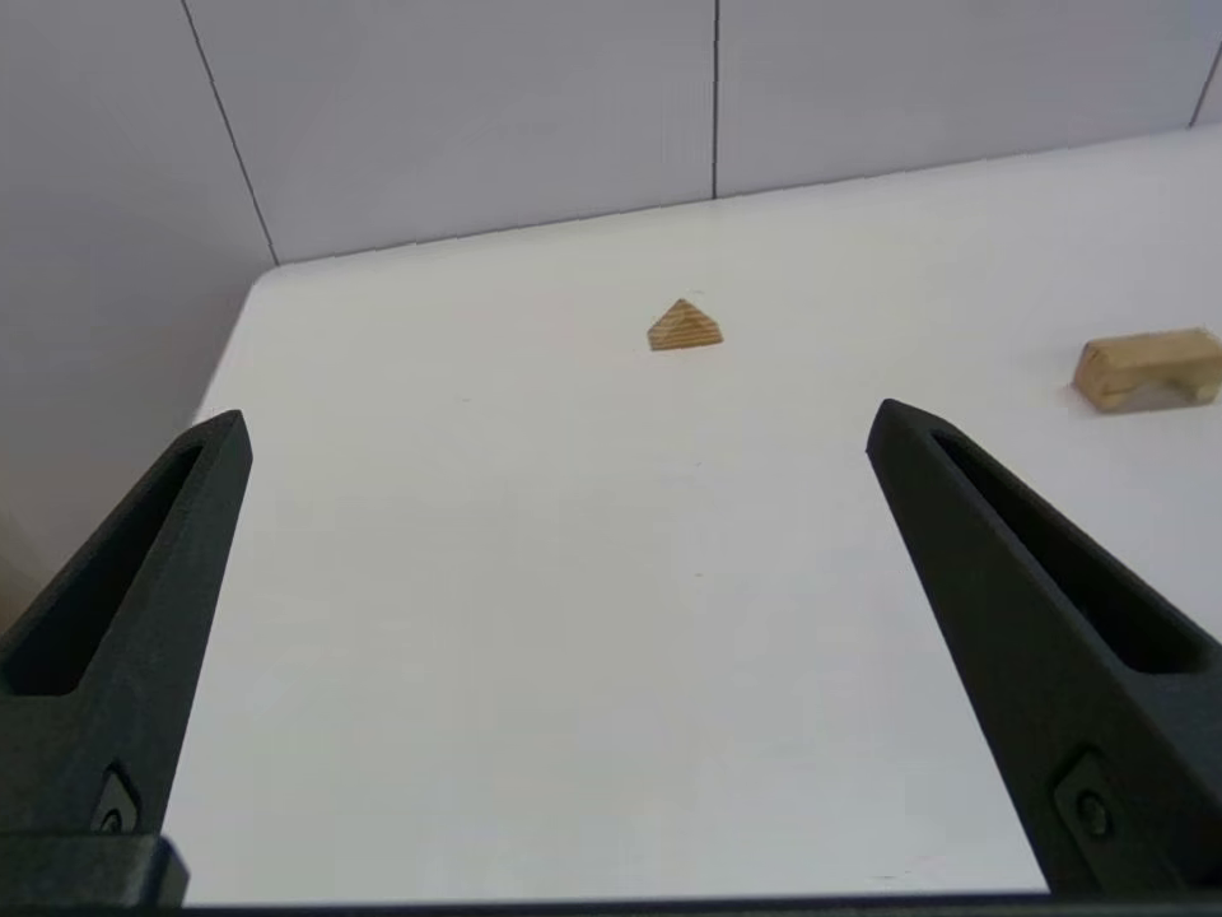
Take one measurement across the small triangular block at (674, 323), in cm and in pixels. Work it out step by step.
Actual span ≈ 4.1 cm
Endpoints: (652, 326), (712, 320)
Span in the image = √((712 − 652)² + (326 − 320)²) = 60 px
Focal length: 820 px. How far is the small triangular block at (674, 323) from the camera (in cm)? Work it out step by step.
Depth = focal length × actual span ÷ span in the image = 820 × 4.1 ÷ 60 = 56.0 cm
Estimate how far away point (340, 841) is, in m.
0.328
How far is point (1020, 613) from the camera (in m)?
0.086
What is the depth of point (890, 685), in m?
0.344
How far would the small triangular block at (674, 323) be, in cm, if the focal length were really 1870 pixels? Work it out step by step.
Depth = focal length × actual span ÷ span in the image = 1870 × 4.1 ÷ 60 = 127.8 cm
